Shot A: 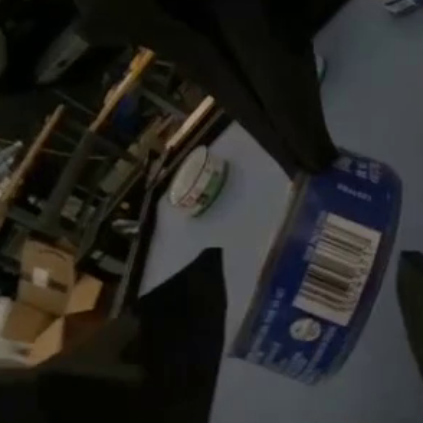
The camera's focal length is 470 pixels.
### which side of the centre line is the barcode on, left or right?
right

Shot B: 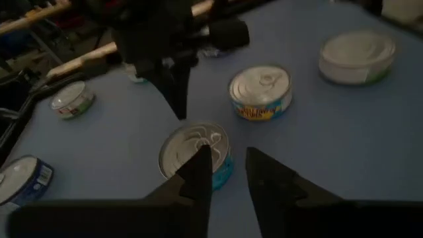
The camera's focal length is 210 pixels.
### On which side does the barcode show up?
left

